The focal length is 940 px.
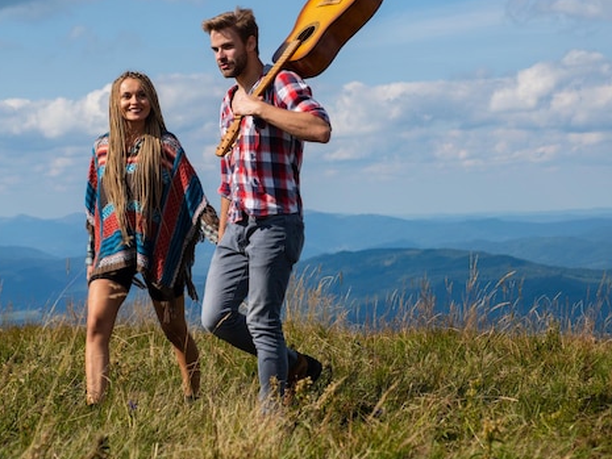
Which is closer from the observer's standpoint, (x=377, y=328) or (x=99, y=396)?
(x=99, y=396)

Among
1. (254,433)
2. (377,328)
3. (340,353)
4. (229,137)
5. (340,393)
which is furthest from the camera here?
(377,328)

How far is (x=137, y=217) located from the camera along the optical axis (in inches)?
205

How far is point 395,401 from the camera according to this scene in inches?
221

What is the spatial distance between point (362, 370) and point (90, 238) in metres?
1.99

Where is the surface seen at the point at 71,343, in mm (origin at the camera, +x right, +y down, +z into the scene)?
(-1631, 798, 6528)

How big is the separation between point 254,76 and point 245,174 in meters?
0.53

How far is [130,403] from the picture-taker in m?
4.80

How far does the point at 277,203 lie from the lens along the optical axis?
458 centimetres

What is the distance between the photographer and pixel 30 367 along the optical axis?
561 centimetres

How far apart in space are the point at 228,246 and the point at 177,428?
0.96m

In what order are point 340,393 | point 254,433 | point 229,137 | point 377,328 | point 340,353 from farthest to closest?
1. point 377,328
2. point 340,353
3. point 340,393
4. point 229,137
5. point 254,433

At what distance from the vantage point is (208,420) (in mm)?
4392

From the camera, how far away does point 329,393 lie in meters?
4.38

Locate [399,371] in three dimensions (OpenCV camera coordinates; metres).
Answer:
(0.60, 0.92, 6.13)

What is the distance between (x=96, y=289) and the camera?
5.21m

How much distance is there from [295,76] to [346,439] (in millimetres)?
1747

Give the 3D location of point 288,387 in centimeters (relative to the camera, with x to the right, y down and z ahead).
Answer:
(-10, 89, 536)

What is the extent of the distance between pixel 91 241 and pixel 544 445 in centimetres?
281

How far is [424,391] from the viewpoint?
19.2 ft

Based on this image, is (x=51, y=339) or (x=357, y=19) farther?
(x=51, y=339)

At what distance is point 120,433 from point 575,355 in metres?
3.73

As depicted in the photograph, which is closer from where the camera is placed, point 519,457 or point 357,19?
point 519,457
